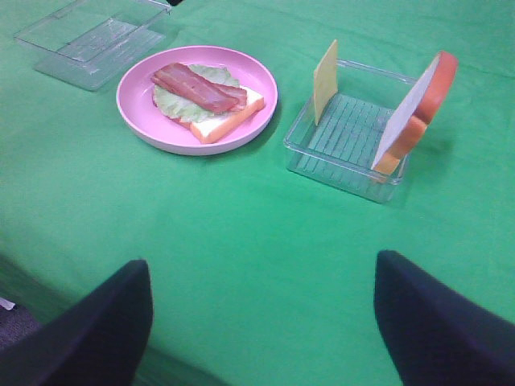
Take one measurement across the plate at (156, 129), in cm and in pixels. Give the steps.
Physical size ≈ 20.0 cm
Edges: (117, 100), (277, 100)
Size in the image = 277 − 117 = 160 px
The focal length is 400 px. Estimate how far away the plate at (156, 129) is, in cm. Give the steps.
Distance from the camera = focal length × physical size / size in the image = 400 × 20.0 / 160 = 50.0 cm
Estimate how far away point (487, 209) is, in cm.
45.3
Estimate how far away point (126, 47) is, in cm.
62.7
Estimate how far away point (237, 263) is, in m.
0.394
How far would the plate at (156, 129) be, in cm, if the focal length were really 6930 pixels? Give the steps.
Distance from the camera = focal length × physical size / size in the image = 6930 × 20.0 / 160 = 866.2 cm
